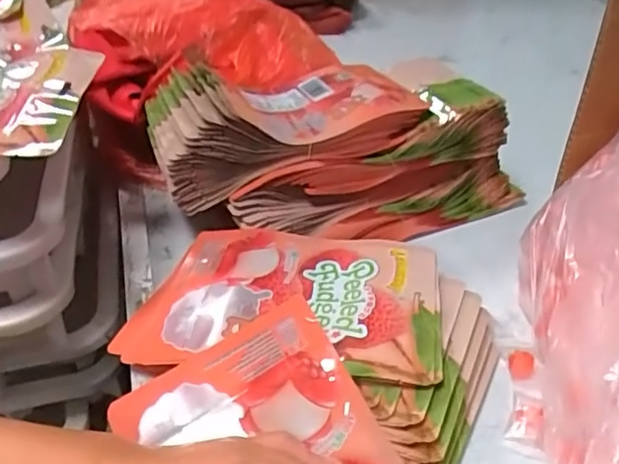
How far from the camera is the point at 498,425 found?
403 mm

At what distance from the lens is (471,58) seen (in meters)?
1.040

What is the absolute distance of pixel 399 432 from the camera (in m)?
0.363

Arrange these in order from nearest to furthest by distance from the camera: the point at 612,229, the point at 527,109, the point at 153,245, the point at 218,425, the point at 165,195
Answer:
the point at 612,229
the point at 218,425
the point at 153,245
the point at 165,195
the point at 527,109

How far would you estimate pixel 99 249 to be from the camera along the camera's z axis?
0.615 m

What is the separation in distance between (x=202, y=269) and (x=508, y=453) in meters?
0.275

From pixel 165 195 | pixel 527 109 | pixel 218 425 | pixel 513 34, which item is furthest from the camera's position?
pixel 527 109

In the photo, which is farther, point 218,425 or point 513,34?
point 513,34

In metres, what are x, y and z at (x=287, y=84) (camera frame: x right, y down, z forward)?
(-0.025, -0.164, 0.634)

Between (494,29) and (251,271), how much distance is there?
2.470 feet

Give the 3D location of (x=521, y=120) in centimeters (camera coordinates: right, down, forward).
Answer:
(45.3, -23.9, 120.5)

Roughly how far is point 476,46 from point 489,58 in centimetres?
5.8

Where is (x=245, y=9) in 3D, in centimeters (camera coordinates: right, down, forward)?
(-7.7, -27.1, 69.0)

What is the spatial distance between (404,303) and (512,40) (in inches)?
30.46

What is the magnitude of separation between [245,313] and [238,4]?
41.6 cm

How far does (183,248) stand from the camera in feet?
1.818

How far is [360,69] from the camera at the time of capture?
2.079ft

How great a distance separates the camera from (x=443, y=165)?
576mm

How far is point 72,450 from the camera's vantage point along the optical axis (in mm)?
332

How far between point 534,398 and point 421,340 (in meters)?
0.094

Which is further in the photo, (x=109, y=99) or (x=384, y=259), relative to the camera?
(x=109, y=99)

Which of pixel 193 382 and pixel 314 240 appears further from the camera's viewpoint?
pixel 314 240

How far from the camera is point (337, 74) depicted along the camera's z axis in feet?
2.065
